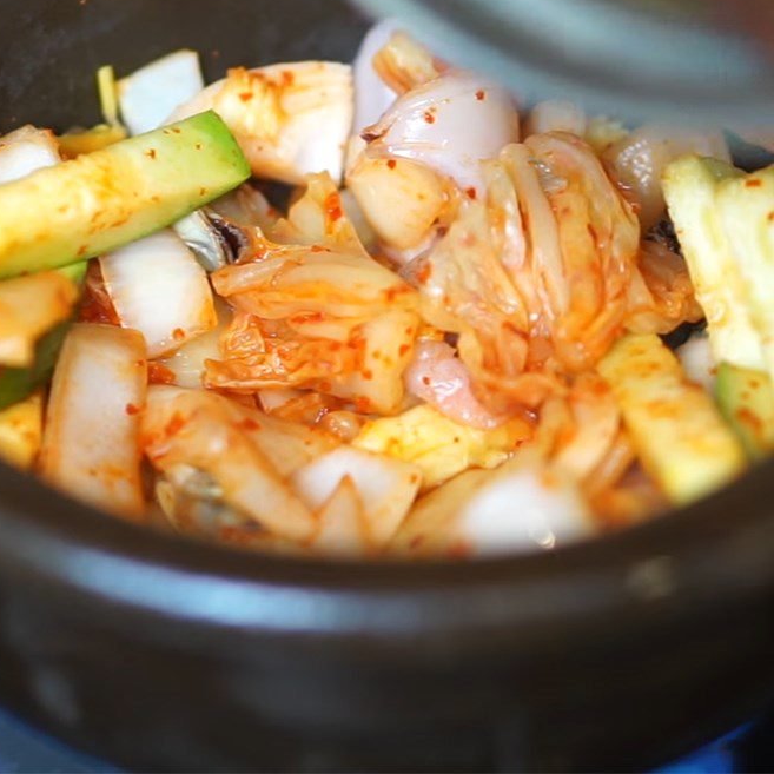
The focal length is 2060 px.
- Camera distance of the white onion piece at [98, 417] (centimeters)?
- 39.2 centimeters
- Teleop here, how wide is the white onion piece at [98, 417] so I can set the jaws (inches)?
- 0.7 inches
